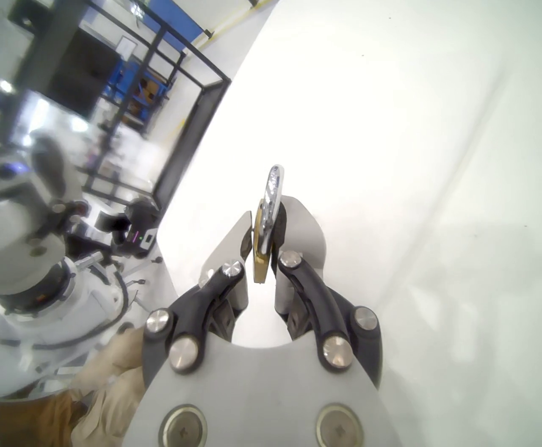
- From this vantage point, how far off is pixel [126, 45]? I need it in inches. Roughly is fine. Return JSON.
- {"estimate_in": 100}
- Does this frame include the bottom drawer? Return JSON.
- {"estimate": false}
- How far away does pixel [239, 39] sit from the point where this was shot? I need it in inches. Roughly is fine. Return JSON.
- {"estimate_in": 87}
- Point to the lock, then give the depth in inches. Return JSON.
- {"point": [260, 253], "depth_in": 4}
